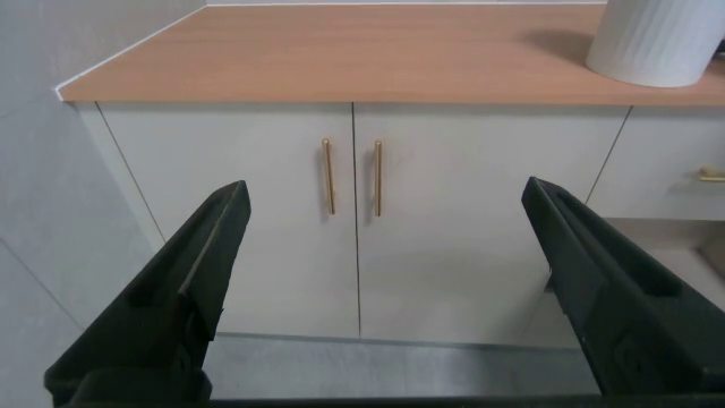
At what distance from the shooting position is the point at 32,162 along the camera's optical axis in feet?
1.692

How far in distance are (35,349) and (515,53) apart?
0.907 metres

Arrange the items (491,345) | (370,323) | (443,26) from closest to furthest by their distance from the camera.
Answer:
(443,26) < (370,323) < (491,345)

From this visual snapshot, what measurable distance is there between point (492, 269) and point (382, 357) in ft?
1.445

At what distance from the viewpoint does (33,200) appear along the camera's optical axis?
520 mm

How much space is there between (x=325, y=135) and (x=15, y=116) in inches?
16.73

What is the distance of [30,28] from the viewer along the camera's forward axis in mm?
509

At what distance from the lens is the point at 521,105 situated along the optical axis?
21.10 inches

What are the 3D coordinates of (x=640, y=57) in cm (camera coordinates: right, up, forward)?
(38.1, 20.9, 51.0)

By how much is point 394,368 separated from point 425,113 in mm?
738

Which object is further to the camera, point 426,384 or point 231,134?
point 426,384

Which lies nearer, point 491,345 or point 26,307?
point 26,307

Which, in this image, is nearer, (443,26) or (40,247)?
(40,247)

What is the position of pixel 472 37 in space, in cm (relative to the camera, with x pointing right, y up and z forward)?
(21.4, 34.1, 74.0)

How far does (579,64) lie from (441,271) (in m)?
0.457

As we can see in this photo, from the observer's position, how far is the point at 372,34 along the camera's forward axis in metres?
0.758

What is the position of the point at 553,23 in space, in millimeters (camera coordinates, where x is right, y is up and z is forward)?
(414, 408, 813)

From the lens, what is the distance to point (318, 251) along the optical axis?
75.8 centimetres

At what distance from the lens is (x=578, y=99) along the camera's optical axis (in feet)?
1.697

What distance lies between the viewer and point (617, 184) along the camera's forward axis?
24.60 inches

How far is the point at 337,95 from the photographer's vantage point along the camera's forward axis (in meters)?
0.531

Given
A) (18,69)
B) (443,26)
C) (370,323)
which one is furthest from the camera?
(370,323)

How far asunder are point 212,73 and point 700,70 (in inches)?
28.51
